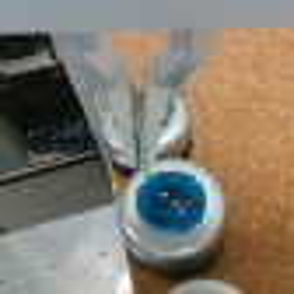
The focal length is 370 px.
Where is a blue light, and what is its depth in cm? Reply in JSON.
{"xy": [166, 201], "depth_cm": 21.3}
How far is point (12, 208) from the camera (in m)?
1.827
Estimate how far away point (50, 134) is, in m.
1.860
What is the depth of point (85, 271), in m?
0.688
